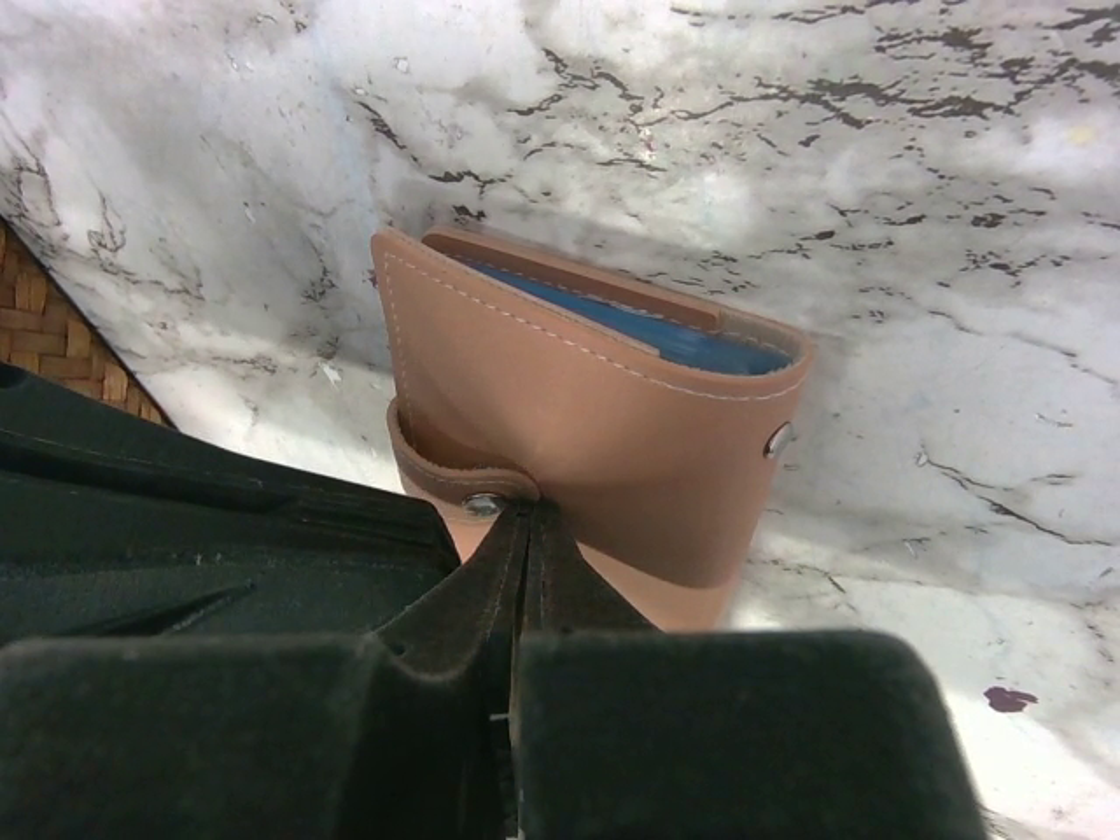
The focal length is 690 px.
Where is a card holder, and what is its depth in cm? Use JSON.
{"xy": [620, 398], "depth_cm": 11.2}
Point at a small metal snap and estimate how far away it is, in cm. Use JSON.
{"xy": [783, 436], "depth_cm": 11.3}
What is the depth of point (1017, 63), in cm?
7.3
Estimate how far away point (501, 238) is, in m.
0.124
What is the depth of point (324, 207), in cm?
14.2
